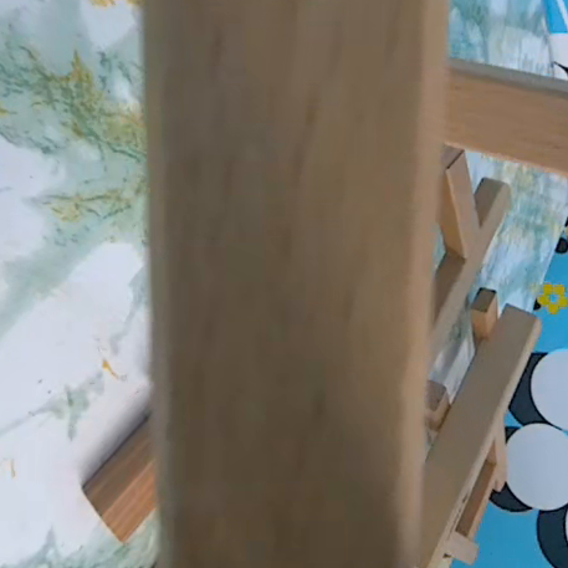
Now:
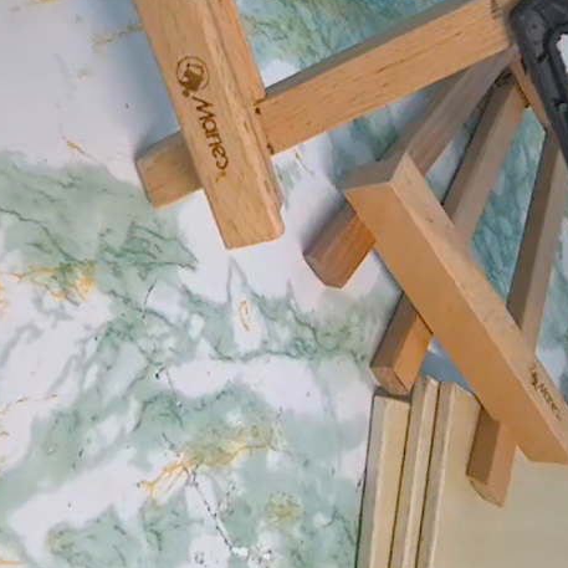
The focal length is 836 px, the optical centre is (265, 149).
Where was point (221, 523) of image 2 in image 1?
out of view
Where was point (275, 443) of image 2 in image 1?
out of view
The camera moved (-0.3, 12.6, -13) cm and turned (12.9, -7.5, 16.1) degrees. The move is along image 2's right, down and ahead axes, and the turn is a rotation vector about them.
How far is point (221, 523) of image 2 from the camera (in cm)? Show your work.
In image 1: out of view, so can't triangulate
Depth by eye ≈ 32.6 cm
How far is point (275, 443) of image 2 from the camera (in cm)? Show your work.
In image 1: out of view, so can't triangulate
Depth by eye ≈ 35.5 cm
